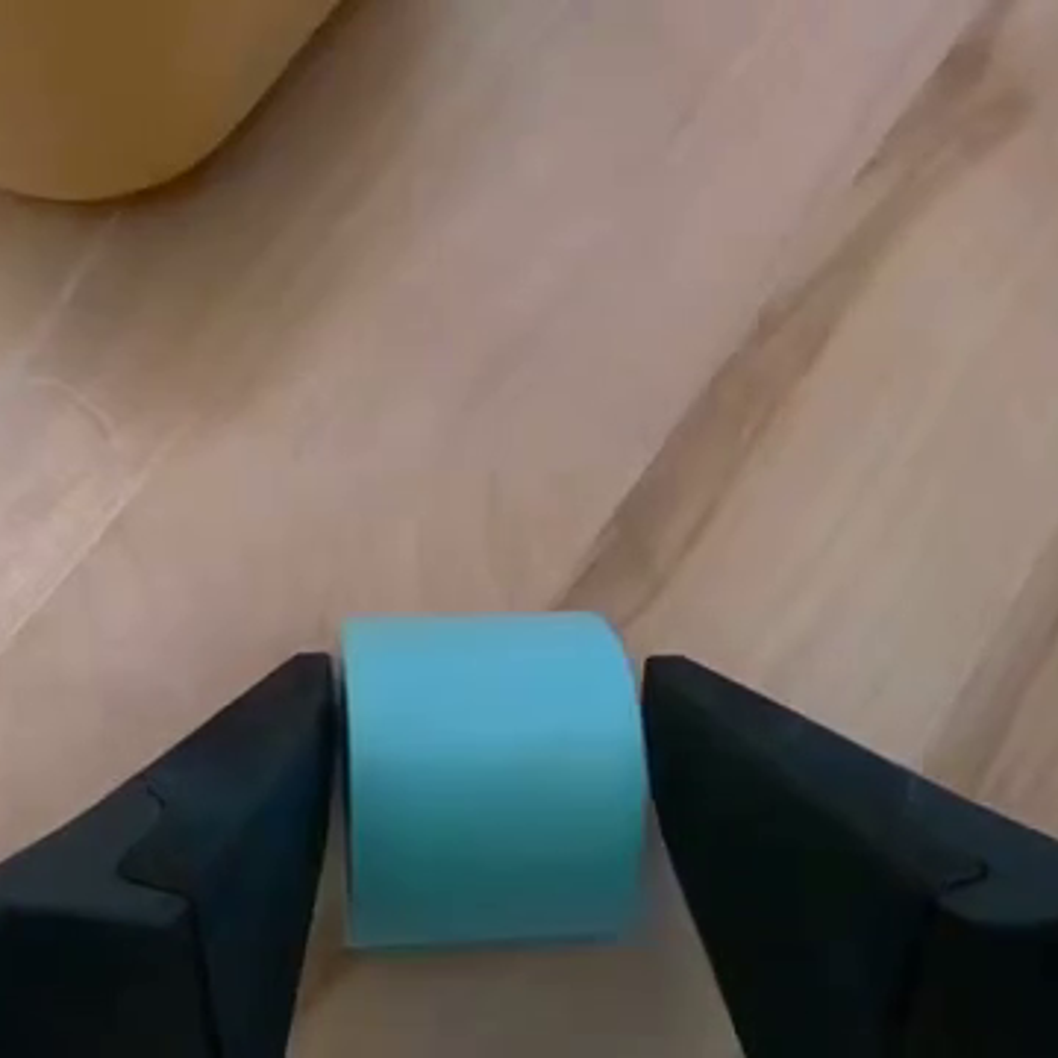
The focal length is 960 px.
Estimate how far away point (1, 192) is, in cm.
10.6
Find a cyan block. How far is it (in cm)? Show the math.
Location: (492, 771)
Opposite edges: (492, 616), (499, 945)
Apparent size = sqrt((499 - 492)^2 + (945 - 616)^2) = 329 px
Actual size: about 3.2 cm
Depth = focal length * actual size / apparent size = 960 * 3.2 / 329 = 9.3 cm
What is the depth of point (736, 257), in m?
0.112
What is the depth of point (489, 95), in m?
0.113
